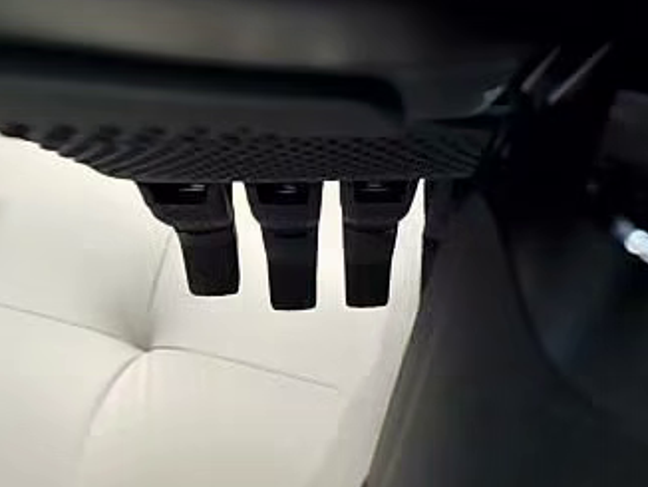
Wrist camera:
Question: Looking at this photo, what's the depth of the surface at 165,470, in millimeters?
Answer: 410 mm

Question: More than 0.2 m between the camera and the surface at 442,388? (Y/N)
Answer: N

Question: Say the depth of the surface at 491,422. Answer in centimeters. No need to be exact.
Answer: 6 cm

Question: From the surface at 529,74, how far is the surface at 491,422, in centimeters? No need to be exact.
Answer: 4 cm

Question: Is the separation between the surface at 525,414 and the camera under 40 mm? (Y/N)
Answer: N

